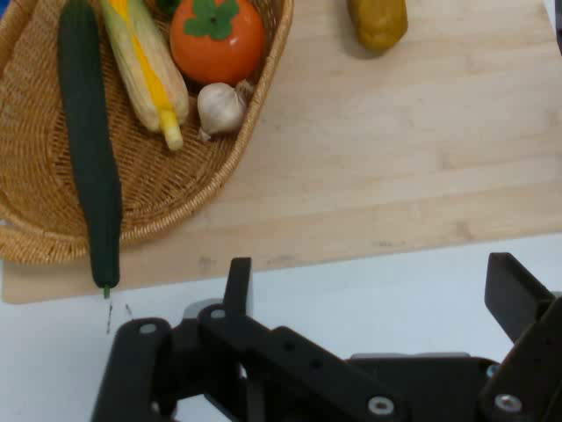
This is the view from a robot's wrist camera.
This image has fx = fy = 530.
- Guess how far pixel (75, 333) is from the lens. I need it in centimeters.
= 47.8
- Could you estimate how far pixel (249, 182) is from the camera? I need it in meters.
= 0.514
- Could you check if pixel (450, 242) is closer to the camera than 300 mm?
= no
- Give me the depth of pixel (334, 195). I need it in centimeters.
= 50.5
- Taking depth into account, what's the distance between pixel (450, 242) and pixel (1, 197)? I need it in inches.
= 15.8
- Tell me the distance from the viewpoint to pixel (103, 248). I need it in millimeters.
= 410
